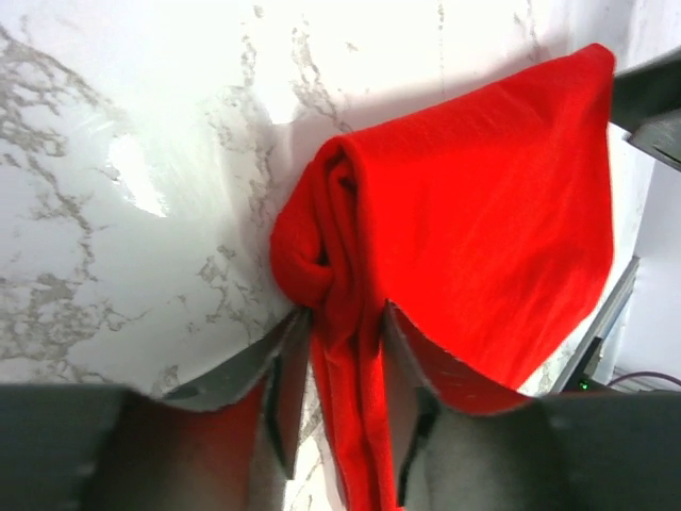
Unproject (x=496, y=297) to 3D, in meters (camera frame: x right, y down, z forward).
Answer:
(0.082, 0.022, 0.228)

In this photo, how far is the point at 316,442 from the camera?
0.182 meters

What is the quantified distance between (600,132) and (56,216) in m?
0.287

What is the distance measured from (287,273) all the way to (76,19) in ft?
0.266

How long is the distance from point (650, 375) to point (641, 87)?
0.761 m

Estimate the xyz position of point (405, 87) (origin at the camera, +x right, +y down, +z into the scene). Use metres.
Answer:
(0.023, -0.065, 0.159)

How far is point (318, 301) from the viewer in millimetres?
141

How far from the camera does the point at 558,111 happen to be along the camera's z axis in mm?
199

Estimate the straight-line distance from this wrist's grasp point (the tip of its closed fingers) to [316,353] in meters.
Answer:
0.020

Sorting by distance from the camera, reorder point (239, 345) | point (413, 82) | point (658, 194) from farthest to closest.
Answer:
1. point (658, 194)
2. point (413, 82)
3. point (239, 345)

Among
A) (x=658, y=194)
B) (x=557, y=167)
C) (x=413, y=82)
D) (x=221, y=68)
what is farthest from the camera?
(x=658, y=194)

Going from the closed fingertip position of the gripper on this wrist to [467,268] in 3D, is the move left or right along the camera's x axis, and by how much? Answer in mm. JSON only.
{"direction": "right", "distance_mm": 58}

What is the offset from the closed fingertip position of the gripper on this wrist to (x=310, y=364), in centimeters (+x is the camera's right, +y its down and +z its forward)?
(-1.2, 2.3, 1.2)

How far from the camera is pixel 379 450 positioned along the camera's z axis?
0.571 ft

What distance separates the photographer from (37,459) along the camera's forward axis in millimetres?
30

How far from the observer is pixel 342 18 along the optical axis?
129mm

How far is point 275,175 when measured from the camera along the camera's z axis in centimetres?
12.7

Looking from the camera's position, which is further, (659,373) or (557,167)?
(659,373)

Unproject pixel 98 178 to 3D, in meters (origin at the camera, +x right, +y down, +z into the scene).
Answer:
(-0.056, -0.018, 0.093)

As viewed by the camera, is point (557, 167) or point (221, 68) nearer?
point (221, 68)

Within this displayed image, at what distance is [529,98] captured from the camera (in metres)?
0.195

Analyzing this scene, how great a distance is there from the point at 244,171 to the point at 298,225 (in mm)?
22

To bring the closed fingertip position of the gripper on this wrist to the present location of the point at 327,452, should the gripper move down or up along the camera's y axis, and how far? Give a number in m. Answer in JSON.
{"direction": "down", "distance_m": 0.071}

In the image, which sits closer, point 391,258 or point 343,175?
point 343,175

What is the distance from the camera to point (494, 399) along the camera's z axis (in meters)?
0.068

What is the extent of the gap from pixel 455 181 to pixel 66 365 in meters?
0.136

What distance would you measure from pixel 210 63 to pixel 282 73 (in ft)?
0.074
